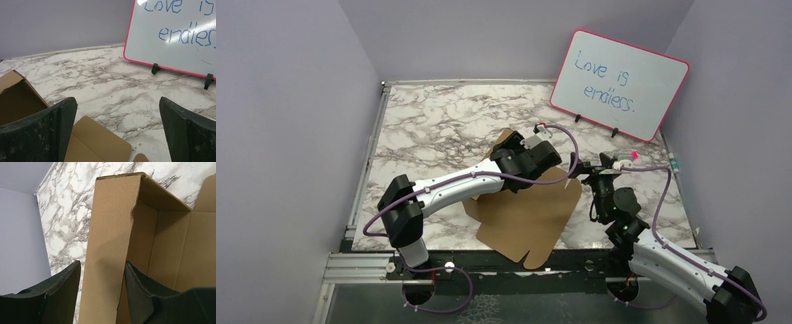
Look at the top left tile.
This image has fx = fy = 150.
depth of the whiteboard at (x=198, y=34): 37.3 centimeters
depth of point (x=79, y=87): 50.6 centimeters
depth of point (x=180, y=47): 40.3 centimeters
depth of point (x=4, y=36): 76.2 centimeters
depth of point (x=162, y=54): 43.6 centimeters
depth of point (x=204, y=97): 35.0 centimeters
